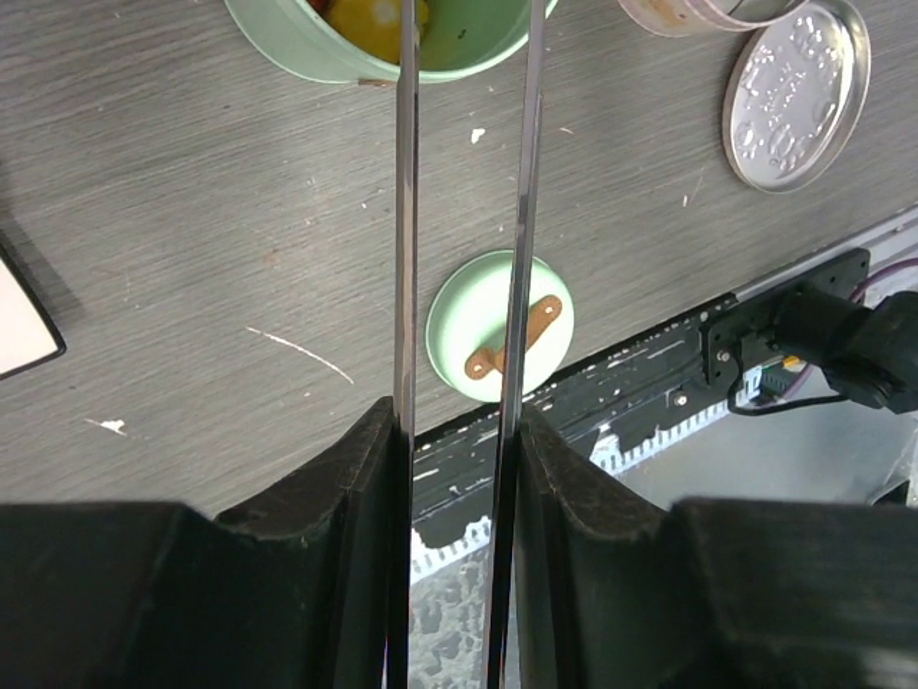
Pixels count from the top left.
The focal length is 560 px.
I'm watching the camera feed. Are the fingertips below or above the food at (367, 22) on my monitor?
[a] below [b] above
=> [a]
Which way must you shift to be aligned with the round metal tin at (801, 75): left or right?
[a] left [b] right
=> [b]
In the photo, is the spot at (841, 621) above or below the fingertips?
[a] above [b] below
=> [b]
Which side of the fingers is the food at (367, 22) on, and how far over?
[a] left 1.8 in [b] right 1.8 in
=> [a]
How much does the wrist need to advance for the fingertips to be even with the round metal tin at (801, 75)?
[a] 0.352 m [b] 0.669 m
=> [a]
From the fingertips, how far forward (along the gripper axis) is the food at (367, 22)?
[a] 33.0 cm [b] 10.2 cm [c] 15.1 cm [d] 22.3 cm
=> [d]
